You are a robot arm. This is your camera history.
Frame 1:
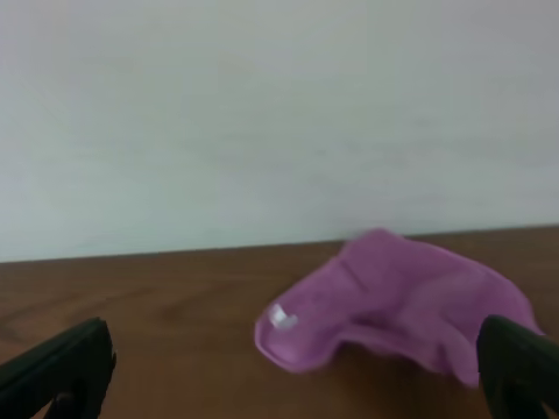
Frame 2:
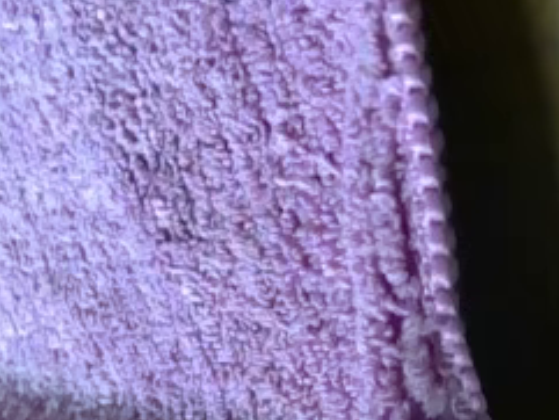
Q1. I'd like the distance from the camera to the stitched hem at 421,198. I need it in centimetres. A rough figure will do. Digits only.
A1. 8

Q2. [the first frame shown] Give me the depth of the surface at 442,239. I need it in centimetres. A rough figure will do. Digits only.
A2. 52

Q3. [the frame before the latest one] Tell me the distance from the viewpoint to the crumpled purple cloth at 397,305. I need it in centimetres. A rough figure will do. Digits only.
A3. 40

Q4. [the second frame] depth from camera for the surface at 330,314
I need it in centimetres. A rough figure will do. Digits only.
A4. 10

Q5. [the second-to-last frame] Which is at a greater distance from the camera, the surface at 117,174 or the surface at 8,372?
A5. surface at 117,174

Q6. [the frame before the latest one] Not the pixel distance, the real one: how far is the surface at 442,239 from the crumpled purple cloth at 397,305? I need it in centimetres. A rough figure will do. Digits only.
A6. 17

